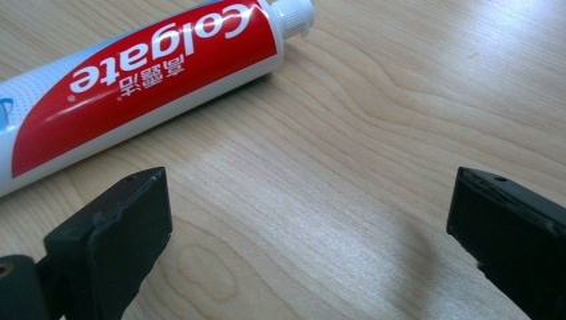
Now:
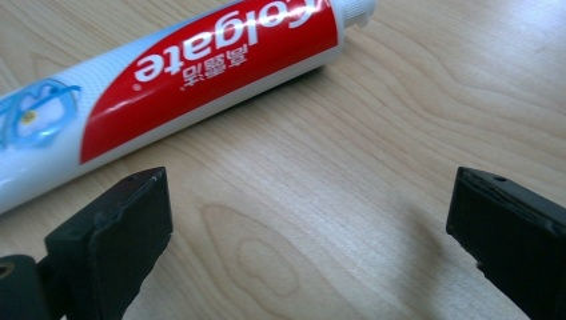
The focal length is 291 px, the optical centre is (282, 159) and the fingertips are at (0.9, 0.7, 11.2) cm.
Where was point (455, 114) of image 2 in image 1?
[395, 116]
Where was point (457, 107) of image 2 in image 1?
[396, 109]
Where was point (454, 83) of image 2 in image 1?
[394, 87]
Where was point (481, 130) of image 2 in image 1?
[418, 130]
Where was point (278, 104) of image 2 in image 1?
[224, 112]
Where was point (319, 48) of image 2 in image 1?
[259, 57]
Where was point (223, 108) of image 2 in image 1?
[168, 118]
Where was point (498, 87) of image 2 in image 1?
[435, 90]
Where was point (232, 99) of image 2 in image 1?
[175, 108]
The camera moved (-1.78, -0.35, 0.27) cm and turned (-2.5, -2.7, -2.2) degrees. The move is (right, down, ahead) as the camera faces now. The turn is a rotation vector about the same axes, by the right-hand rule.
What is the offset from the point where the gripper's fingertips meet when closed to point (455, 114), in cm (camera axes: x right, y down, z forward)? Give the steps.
In image 1: (395, 116)
Lens distortion: small
With the camera's turn undone = (395, 116) rotated by (2.5, 2.7, 2.2) degrees = (414, 107)
Parallax in x = 414 - 455 = -41 px
Pixels from centre = 414 - 282 = 132 px
Depth = (focal length * move right - pixels from centre * move ahead) / parallax = (291 * (-1.78) - 132 * 0.27) / (-41) = (-517.98 - 35.64) / (-41) = -553.62 / (-41) = 13.5 cm
Right of the camera = (x - centre x) * depth / focal length = (455 - 282) * 13.5 / 291 = 8.0 cm
Down from the camera = (y - centre y) * depth / focal length = (114 - 159) * 13.5 / 291 = -2.1 cm
Offset = (right, down, depth) - fingertips = (8.0, -2.1, 13.5) - (0.9, 0.7, 11.2) = (7.1, -2.8, 2.3) cm
Between the fingers? no
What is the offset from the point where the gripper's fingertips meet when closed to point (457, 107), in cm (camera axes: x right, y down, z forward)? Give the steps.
In image 1: (396, 109)
Lens distortion: small
With the camera's turn undone = (396, 109) rotated by (2.5, 2.7, 2.2) degrees = (415, 99)
Parallax in x = 415 - 457 = -42 px
Pixels from centre = 415 - 282 = 133 px
Depth = (focal length * move right - pixels from centre * move ahead) / parallax = (291 * (-1.78) - 133 * 0.27) / (-42) = (-517.98 - 35.91) / (-42) = -553.89 / (-42) = 13.2 cm
Right of the camera = (x - centre x) * depth / focal length = (457 - 282) * 13.2 / 291 = 7.9 cm
Down from the camera = (y - centre y) * depth / focal length = (107 - 159) * 13.2 / 291 = -2.4 cm
Offset = (right, down, depth) - fingertips = (7.9, -2.4, 13.2) - (0.9, 0.7, 11.2) = (7.0, -3.1, 2.0) cm
Between the fingers? no
